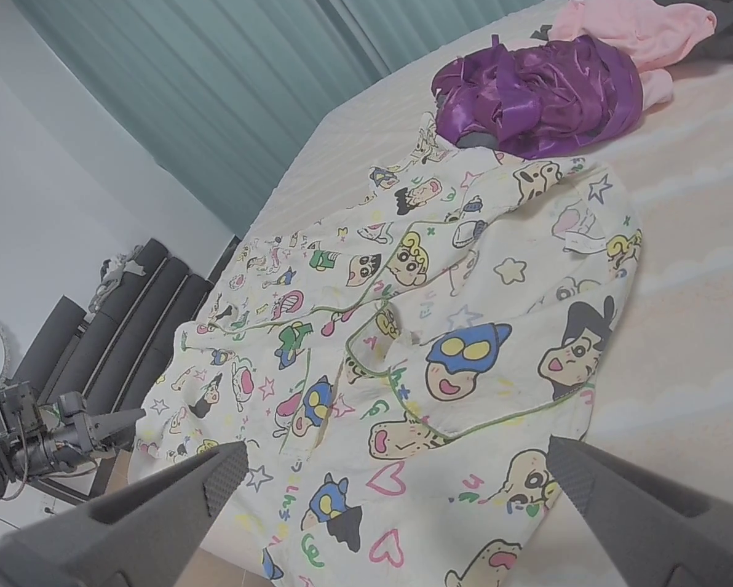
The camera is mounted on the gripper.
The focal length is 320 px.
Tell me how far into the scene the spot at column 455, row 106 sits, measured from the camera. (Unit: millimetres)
I'd say 348 mm.
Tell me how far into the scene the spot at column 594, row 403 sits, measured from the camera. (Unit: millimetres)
I'd say 134 mm.
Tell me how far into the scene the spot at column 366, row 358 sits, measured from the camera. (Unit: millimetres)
I'd say 224 mm.
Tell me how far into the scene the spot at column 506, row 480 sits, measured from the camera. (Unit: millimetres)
I'd say 131 mm.
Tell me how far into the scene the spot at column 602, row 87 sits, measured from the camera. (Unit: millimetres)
I'd say 218 mm.
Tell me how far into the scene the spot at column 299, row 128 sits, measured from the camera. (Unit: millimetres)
I'd say 1723 mm.
